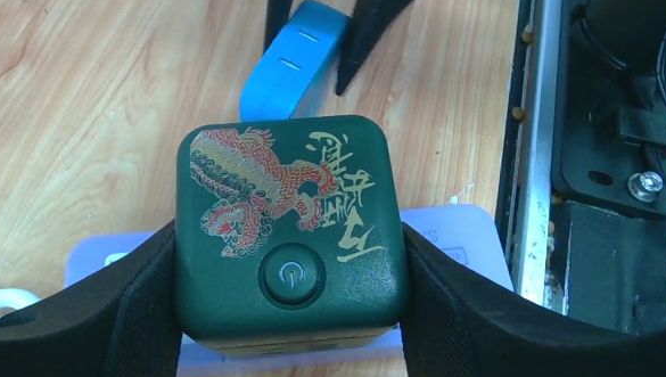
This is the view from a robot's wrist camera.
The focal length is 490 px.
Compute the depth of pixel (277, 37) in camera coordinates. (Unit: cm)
It's 14.8cm away.

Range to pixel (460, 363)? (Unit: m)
Approximately 0.093m.

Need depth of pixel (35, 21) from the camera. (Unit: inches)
Roughly 9.9in from the viewpoint.

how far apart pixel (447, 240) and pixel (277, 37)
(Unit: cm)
It's about 9.6cm.

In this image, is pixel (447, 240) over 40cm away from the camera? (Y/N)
N.

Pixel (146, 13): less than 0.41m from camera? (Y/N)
Y.

